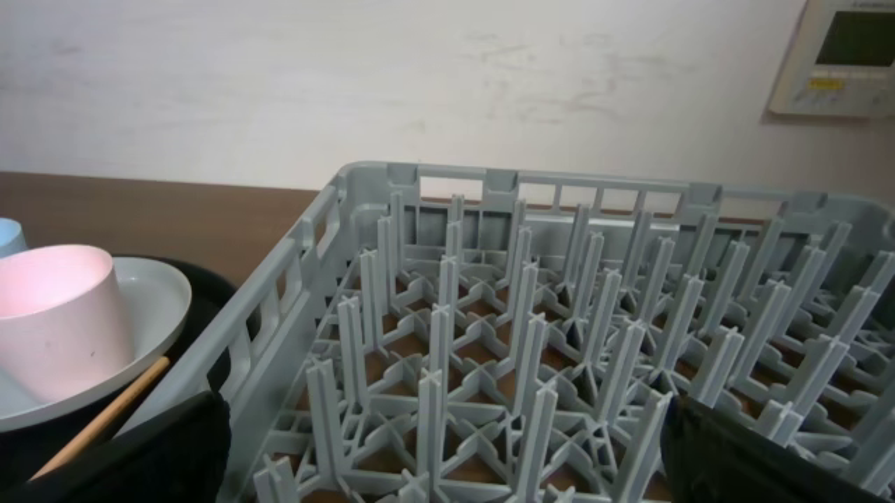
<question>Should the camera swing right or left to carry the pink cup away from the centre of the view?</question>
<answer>right</answer>
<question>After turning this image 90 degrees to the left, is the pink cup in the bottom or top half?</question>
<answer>bottom</answer>
